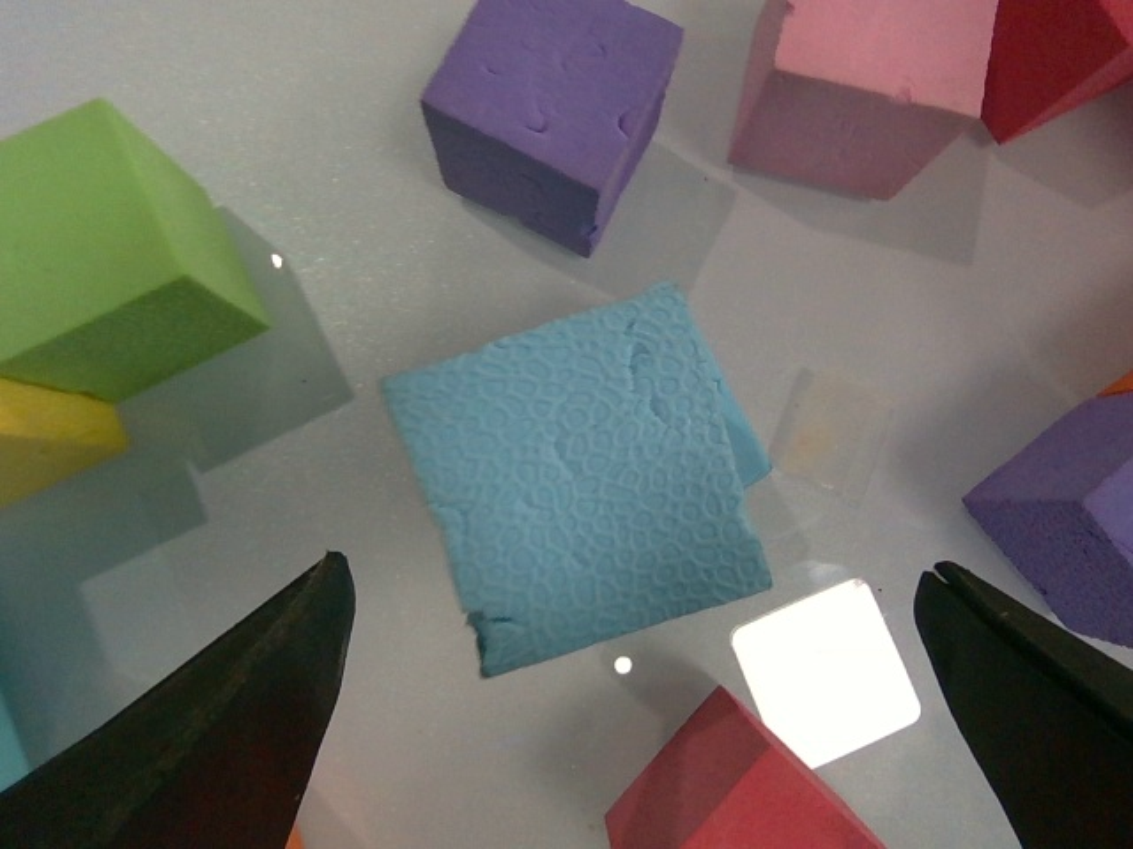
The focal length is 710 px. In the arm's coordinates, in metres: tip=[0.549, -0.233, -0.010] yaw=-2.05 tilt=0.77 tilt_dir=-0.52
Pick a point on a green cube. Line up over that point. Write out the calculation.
Green cube: at (124, 278)
Spot straight below the gripper: (604, 587)
Offset right in the picture ≈ -0.124 m
Offset up in the picture ≈ 0.081 m
Picture right, in the arm's axes = (cos(yaw), sin(yaw)) = (cos(-2.05), sin(-2.05)) = (-0.461, -0.887)
Picture up, in the arm's axes = (-sin(yaw), cos(yaw)) = (0.887, -0.461)
Move = offset right × picture right + offset up × picture up = -0.124 × (-0.461, -0.887) + 0.081 × (0.887, -0.461) = (0.129, 0.073) m
New position = tip + move = (0.549, -0.233) + (0.129, 0.073) = (0.678, -0.160) m
Distance to move = √(0.129² + 0.073²) = 0.148 m
Lined up before moving (within 0.02 m)? 0.148 ≥ 0.02, so no
